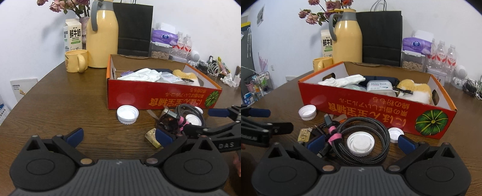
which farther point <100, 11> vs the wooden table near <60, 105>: point <100, 11>
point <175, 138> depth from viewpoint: 9.5 centimetres
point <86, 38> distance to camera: 39.9 centimetres
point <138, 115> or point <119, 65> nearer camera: point <138, 115>
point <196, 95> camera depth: 22.8 centimetres
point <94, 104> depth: 25.2 centimetres
